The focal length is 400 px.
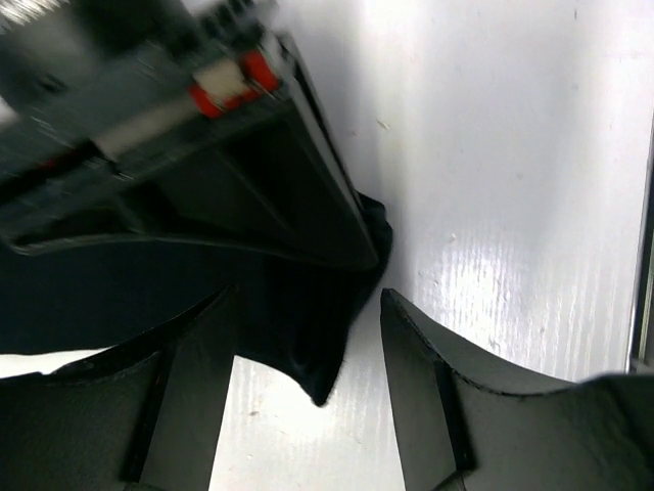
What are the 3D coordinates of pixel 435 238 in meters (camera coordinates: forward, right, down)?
(0.176, 0.049, -0.004)

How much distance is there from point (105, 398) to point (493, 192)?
0.161 meters

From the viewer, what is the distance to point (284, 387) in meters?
0.191

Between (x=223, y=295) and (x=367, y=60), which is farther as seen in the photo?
(x=367, y=60)

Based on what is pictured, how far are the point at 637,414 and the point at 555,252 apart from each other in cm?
15.7

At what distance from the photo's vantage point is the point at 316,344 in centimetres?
18.5

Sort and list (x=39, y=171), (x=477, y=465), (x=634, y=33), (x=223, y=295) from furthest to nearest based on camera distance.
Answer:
(x=634, y=33) > (x=223, y=295) > (x=39, y=171) > (x=477, y=465)

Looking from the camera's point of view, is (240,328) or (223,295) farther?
(240,328)

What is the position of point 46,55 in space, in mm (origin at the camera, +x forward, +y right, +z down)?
(89, -63, -43)

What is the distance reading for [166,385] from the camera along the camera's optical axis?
8.1 cm

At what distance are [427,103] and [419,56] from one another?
2.0 cm

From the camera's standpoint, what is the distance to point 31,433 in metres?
0.049

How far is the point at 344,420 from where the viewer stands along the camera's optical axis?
0.188m

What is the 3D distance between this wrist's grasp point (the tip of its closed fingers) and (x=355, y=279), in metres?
0.037

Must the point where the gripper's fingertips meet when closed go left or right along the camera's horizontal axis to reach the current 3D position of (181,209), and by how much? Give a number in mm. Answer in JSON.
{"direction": "left", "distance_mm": 39}

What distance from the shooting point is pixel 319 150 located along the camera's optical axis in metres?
0.108

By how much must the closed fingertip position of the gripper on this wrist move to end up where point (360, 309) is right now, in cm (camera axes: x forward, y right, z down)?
(3.4, 2.2, 1.0)

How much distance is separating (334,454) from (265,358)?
0.186ft

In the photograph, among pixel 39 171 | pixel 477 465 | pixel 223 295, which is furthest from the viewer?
pixel 223 295

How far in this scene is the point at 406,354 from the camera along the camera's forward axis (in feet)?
0.335

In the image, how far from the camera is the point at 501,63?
167 millimetres

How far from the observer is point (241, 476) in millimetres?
198

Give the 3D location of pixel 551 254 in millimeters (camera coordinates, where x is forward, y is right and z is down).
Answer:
(170, 97, 3)

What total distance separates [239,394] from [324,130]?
13.4 cm

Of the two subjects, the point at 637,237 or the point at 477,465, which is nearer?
the point at 477,465

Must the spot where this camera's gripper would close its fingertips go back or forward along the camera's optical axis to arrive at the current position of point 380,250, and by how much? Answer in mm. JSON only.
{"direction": "forward", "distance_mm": 22}

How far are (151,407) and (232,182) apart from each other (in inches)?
2.50
